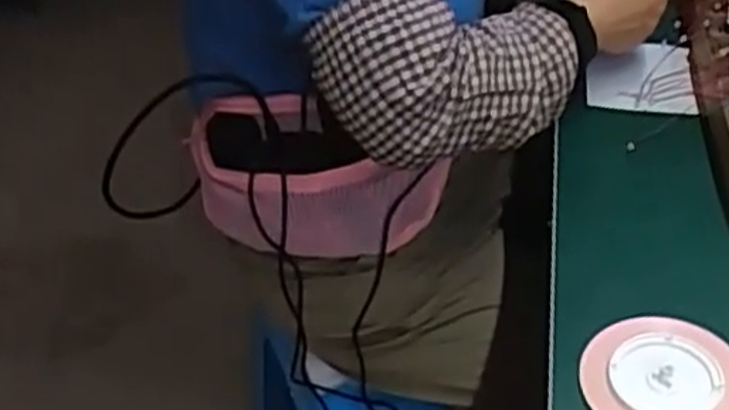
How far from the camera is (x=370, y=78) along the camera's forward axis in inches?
25.68

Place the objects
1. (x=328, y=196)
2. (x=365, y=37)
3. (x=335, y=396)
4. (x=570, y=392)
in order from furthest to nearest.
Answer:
(x=335, y=396) → (x=328, y=196) → (x=365, y=37) → (x=570, y=392)

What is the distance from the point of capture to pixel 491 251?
885mm

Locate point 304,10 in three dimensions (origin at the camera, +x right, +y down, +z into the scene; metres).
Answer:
(-0.041, -0.135, 0.666)

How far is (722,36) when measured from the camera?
2.654 feet

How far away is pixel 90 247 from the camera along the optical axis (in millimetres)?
1779

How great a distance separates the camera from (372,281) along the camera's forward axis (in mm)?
849

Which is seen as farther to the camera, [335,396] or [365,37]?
[335,396]

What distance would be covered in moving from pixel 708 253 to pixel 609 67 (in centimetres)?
27.6

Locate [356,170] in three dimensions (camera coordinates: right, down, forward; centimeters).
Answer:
(-0.5, -2.8, 79.2)

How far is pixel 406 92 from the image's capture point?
0.65m

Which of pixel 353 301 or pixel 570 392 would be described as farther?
pixel 353 301

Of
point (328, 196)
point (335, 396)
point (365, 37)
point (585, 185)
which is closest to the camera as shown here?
point (365, 37)

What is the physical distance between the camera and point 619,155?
2.421 ft

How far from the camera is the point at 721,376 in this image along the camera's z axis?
1.791 feet

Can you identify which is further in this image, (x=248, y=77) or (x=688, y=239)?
(x=248, y=77)

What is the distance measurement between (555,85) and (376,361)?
12.91 inches

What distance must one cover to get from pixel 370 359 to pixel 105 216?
101.4 centimetres

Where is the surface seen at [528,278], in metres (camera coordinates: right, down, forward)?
(0.172, 0.078, 0.975)

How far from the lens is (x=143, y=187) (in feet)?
3.00

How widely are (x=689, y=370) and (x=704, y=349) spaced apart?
22 mm

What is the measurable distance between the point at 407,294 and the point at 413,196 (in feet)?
0.31

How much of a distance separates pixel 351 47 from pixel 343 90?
31 millimetres
